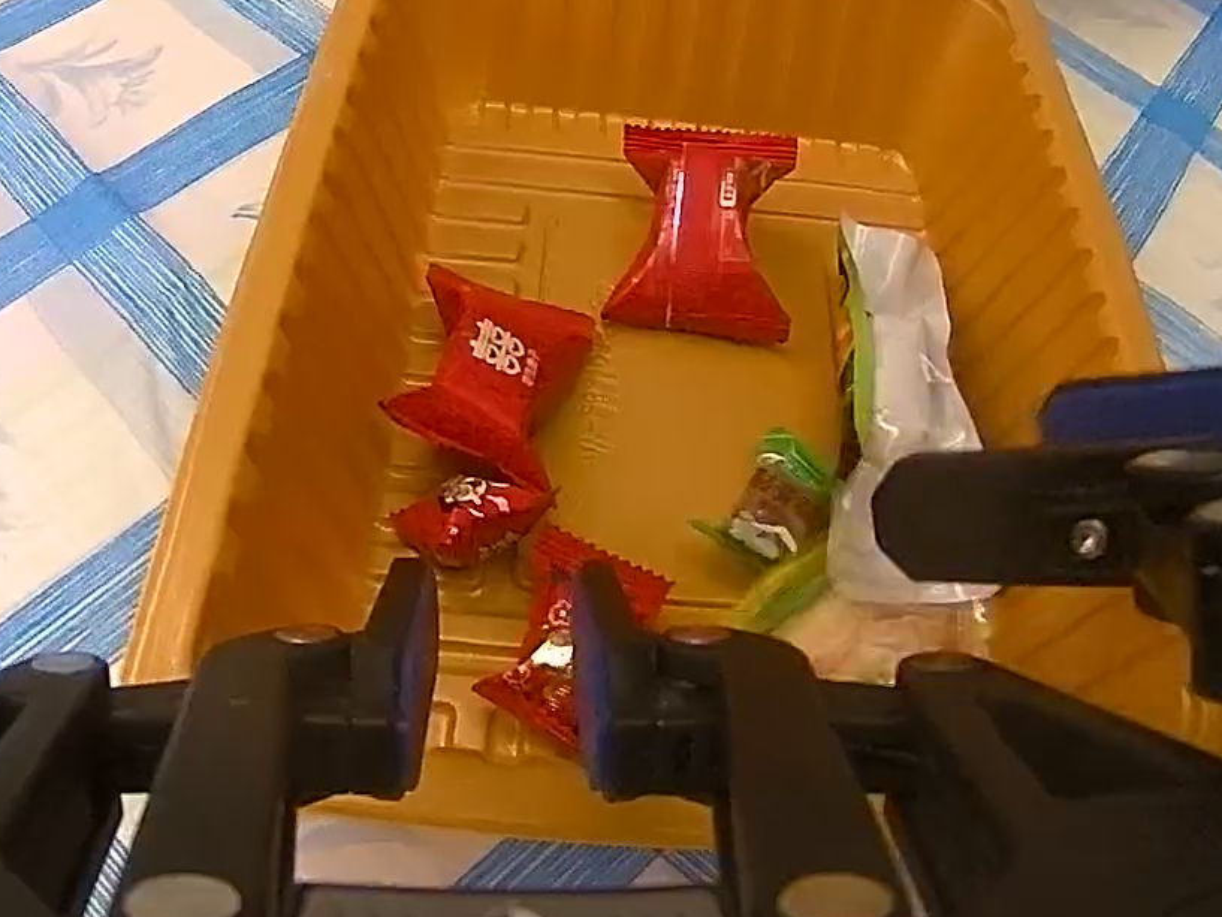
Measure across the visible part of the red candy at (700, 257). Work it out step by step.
Actual size ~ 5.8 cm
Endpoints: (695, 332), (711, 132)
Apparent size = sqrt((711 - 695)**2 + (332 - 132)**2) = 201 px
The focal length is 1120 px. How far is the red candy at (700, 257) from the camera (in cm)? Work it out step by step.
Distance from the camera = focal length * actual size / apparent size = 1120 * 5.8 / 201 = 32.3 cm
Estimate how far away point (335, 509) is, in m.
0.249
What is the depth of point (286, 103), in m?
0.369
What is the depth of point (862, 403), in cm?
27.2
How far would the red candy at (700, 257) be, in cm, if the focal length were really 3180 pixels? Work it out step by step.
Distance from the camera = focal length * actual size / apparent size = 3180 * 5.8 / 201 = 91.8 cm
